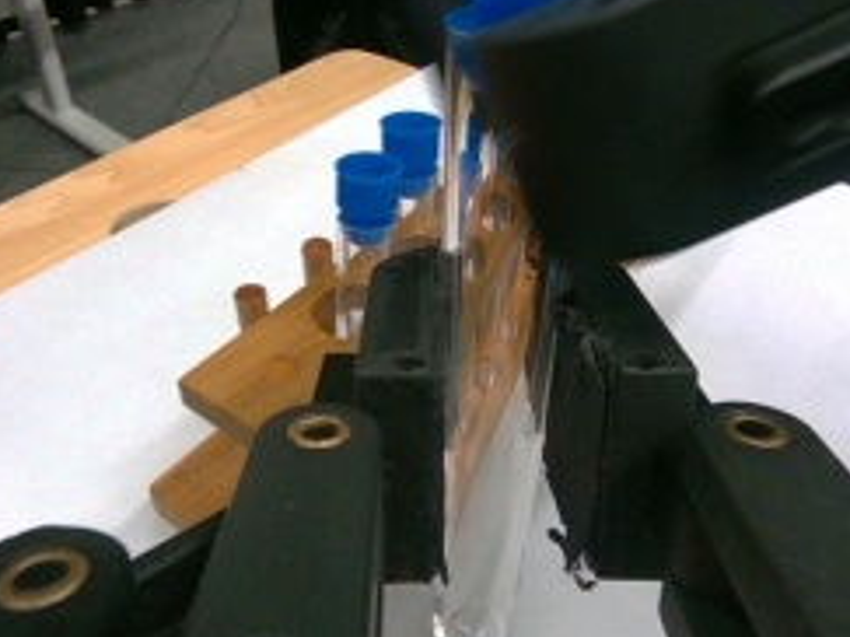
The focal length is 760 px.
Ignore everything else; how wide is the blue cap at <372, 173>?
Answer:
1.4 cm
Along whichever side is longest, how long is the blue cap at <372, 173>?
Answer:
2.3 cm
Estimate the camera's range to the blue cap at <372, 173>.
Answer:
18.4 cm
